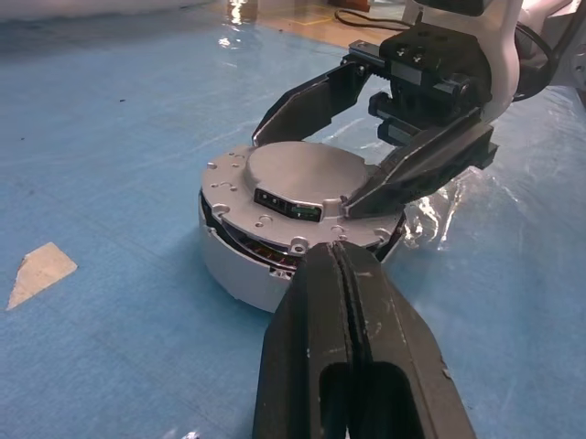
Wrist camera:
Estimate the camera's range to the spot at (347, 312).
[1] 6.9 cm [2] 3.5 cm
1
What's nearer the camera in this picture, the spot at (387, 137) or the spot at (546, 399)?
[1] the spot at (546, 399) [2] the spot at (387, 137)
1
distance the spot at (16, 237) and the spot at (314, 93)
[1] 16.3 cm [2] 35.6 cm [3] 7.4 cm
1
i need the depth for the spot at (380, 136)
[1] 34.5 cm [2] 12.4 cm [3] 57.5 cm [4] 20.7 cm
4
